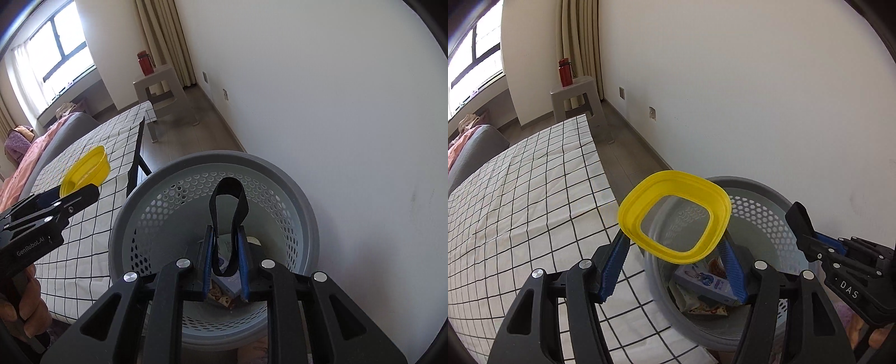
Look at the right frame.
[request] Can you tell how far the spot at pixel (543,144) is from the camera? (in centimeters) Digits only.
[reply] 36.7
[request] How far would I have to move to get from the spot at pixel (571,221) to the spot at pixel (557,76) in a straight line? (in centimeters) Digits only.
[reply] 190.4
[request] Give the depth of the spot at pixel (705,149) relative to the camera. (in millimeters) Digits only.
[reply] 592
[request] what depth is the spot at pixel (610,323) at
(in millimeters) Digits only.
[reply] 146
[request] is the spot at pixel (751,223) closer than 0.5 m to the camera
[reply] yes
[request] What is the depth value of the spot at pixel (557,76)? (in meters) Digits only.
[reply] 1.195
